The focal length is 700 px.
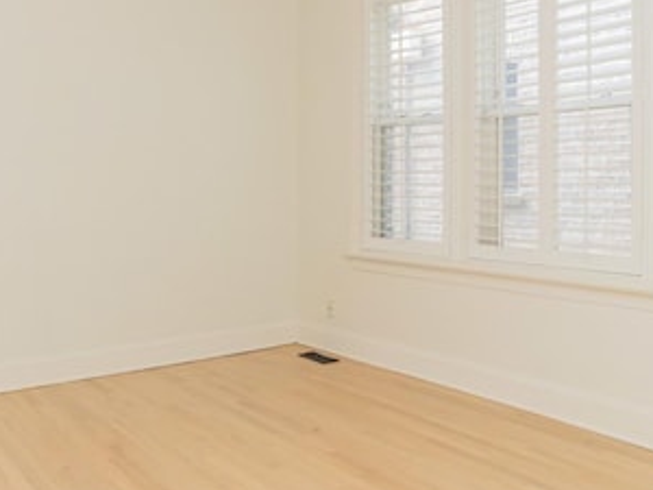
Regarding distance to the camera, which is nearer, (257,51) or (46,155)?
(46,155)

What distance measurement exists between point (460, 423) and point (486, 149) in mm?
1460

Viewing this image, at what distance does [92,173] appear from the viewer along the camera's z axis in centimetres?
415

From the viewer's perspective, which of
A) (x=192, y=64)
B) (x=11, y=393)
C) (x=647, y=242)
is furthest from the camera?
(x=192, y=64)

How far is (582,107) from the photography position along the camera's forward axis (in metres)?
3.47

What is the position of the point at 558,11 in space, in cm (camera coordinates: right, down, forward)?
(114, -116, 352)

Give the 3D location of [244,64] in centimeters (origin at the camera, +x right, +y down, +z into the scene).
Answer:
(-58, -127, 482)

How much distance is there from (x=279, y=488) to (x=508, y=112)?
2249mm

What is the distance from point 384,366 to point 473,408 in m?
0.83

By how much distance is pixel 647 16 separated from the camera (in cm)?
315

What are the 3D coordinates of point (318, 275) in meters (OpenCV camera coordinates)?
(-0.07, 0.20, 5.03)

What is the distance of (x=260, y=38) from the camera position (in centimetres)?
488

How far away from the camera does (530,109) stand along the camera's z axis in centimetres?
371

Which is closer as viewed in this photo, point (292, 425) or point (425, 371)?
point (292, 425)

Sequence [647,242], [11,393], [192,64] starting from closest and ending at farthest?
[647,242] → [11,393] → [192,64]

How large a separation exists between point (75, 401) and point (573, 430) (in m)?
2.50

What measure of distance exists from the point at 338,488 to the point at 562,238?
169 cm

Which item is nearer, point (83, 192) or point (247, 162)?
point (83, 192)

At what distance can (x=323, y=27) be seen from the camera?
485cm

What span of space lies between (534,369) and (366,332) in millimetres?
1217

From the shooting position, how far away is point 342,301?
485cm

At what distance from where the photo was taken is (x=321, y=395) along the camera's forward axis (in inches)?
157
